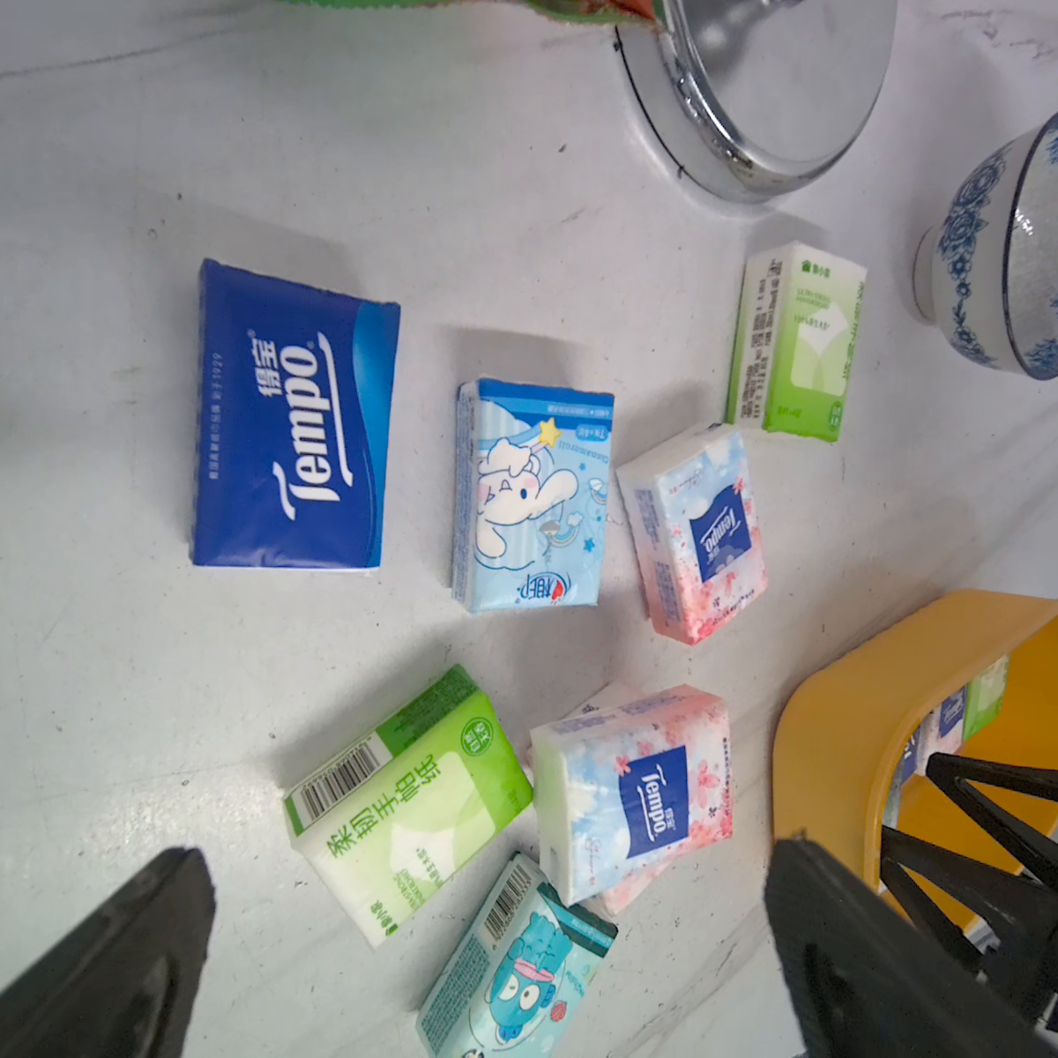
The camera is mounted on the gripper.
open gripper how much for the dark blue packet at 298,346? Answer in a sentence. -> Edge to edge, the dark blue packet at 298,346 spans 0.050 m.
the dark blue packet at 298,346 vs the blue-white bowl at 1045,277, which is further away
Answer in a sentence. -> Between the dark blue packet at 298,346 and the blue-white bowl at 1045,277, the more distant from the lens is the blue-white bowl.
